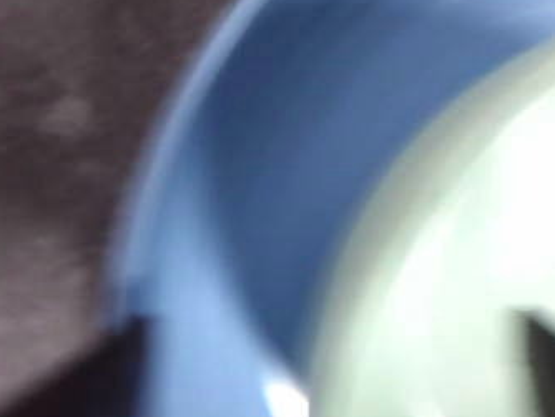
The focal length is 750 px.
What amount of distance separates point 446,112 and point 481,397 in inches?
2.48

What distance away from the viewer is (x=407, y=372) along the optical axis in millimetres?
155

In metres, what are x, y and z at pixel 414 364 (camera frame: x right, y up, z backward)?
(0.028, -0.032, -0.157)

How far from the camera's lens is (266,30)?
0.135m

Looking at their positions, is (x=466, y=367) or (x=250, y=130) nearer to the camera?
(x=250, y=130)

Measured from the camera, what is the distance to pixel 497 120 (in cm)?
13.4

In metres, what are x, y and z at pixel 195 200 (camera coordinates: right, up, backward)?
(-0.015, 0.002, -0.141)

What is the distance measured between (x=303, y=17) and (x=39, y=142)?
0.055 metres

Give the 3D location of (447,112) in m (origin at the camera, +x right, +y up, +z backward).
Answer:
(0.034, 0.019, -0.149)

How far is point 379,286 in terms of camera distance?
0.416 feet

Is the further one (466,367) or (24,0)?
(466,367)

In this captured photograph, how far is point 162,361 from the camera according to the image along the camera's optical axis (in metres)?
0.147

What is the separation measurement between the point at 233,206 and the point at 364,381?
4.1cm

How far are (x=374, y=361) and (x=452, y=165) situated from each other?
0.134 ft

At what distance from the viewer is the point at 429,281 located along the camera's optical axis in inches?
6.12

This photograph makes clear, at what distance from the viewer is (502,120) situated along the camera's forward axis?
13.4 centimetres

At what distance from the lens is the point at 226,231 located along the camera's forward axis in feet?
0.483

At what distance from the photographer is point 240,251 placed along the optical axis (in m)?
0.150

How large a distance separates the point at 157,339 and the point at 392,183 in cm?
5.2
